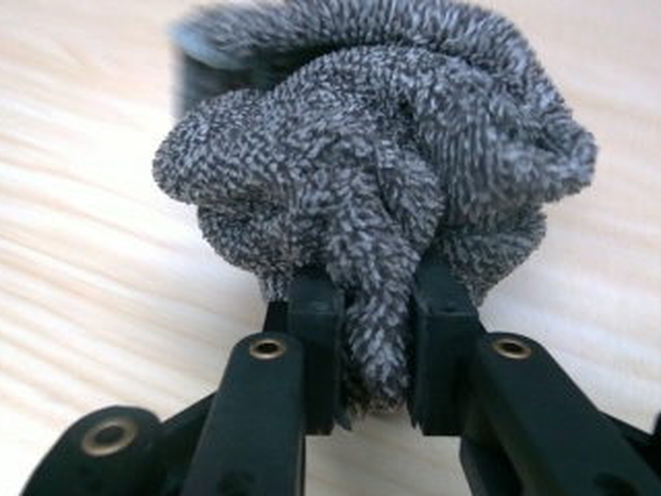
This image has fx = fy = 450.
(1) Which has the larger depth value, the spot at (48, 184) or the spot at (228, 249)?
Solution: the spot at (48, 184)
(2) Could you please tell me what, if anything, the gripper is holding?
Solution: It is holding a fuzzy, crumpled grey cloth.
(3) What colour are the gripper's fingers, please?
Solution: Black
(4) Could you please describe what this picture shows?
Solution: A black two-fingered gripper is pinching a bunched-up, fuzzy grey cloth above a light wood-grain surface.
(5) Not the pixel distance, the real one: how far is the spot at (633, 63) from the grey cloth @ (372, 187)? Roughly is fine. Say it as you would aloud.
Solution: eighteen centimetres
